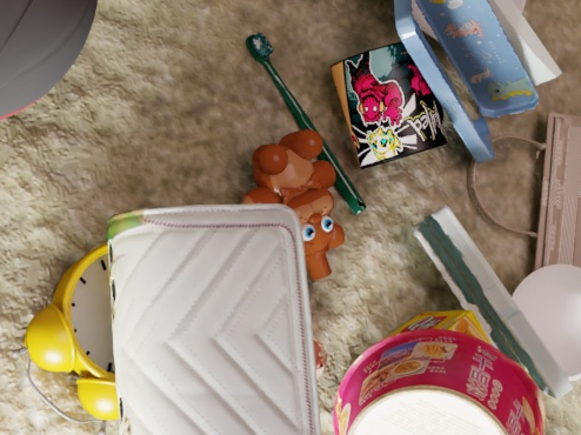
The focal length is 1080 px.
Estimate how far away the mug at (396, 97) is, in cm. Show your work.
Opposite edges: (373, 49), (406, 156)
Physical size ≈ 10.4 cm
Size in pixels = √((406 - 373)² + (156 - 49)²) = 112 px
Depth = focal length · physical size / size in pixels = 1080 · 10.4 / 112 = 100.3 cm
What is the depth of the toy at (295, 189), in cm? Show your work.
Opposite edges: (265, 144), (320, 280)
Physical size ≈ 12.7 cm
Size in pixels = √((320 - 265)² + (280 - 144)²) = 147 px
Depth = focal length · physical size / size in pixels = 1080 · 12.7 / 147 = 93.3 cm
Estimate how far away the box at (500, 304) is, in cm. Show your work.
Opposite edges: (428, 215), (556, 398)
Physical size ≈ 20.4 cm
Size in pixels = √((556 - 428)² + (398 - 215)²) = 223 px
Depth = focal length · physical size / size in pixels = 1080 · 20.4 / 223 = 98.8 cm
